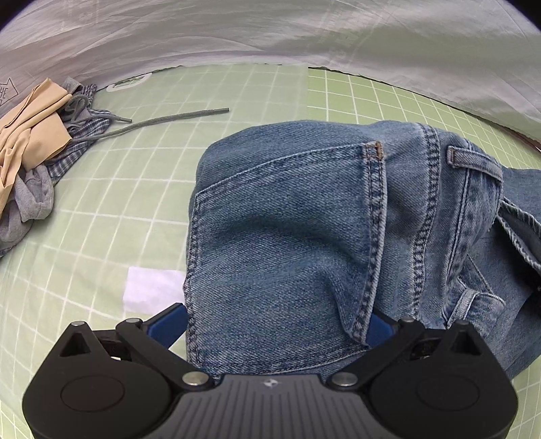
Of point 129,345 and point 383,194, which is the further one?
point 383,194

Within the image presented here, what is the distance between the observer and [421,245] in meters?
0.14

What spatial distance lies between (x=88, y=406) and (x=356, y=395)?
0.219 feet

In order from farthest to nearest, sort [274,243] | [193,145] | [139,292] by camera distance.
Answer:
[193,145], [139,292], [274,243]

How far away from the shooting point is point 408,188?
0.393 ft

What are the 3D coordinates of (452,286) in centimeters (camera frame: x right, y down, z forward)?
(14.5, 3.5, 16.0)

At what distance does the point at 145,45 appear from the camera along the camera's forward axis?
30.8 cm

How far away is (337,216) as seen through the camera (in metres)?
0.12

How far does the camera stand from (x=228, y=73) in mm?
328

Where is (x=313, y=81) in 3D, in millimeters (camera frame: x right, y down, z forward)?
(64, -245, 317)

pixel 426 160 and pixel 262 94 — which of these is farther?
pixel 262 94

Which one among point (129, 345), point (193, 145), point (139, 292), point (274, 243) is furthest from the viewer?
point (193, 145)

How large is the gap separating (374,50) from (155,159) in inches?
14.90

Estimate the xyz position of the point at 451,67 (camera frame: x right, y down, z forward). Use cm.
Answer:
(31.4, -30.6, 26.6)

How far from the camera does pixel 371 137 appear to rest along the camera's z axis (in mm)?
122

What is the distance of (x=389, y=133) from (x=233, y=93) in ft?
0.84

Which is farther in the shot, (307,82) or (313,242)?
(307,82)

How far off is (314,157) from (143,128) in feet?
0.85

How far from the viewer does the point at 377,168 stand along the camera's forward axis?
0.381 ft

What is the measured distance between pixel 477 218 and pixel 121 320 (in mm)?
274

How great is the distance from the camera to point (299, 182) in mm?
131

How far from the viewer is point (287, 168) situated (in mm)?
134

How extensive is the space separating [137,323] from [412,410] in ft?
0.33
